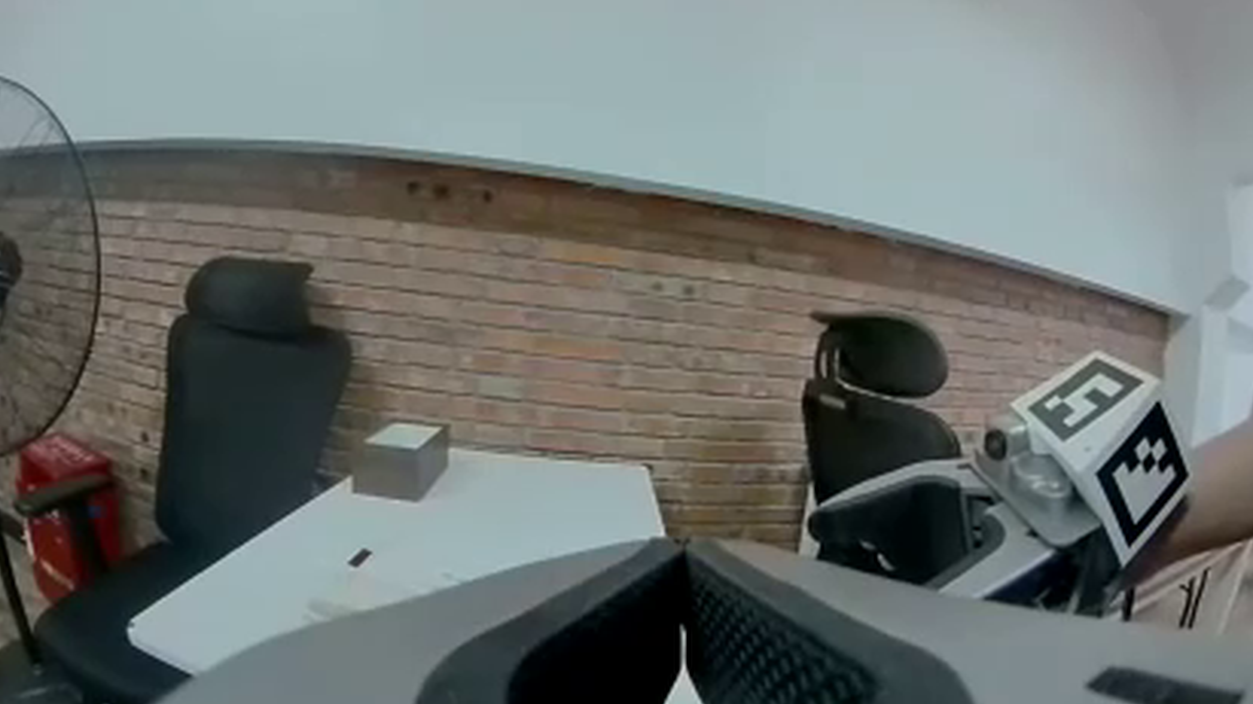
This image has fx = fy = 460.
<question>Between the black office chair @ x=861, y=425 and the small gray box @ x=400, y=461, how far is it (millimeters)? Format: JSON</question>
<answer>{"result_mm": 835}</answer>
